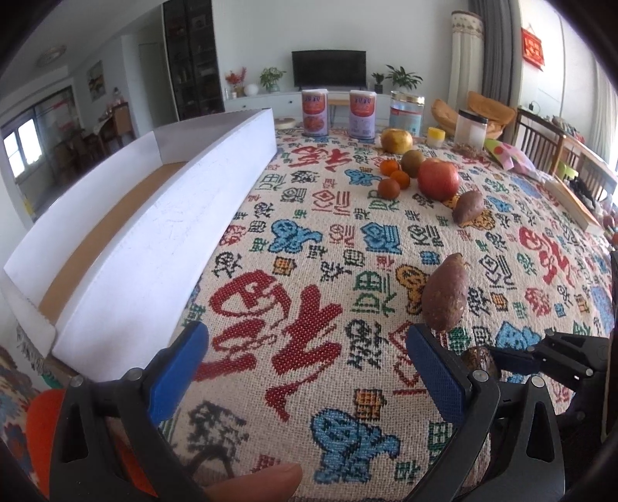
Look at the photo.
In terms of distance to the camera, which is greater: the point at (260, 101) or the point at (370, 144)? Answer in a sentence.
In this photo, of the point at (260, 101) and the point at (370, 144), the more distant one is the point at (260, 101).
In terms of distance to the camera, which is greater: the point at (444, 201) or the point at (191, 101)? Answer in a sentence.
In this photo, of the point at (444, 201) and the point at (191, 101), the more distant one is the point at (191, 101).
In terms of distance to the camera, which is greater: the point at (259, 72) or the point at (144, 100)? Answer in a sentence.
In this photo, of the point at (259, 72) and the point at (144, 100), the more distant one is the point at (144, 100).
The point at (312, 308) closer than 0.4 m to the lens?
yes
How far is the point at (444, 201) from the point at (370, 144)? Answer in a sentence.
A string stretched from the point at (444, 201) to the point at (370, 144) would measure 0.25 m.
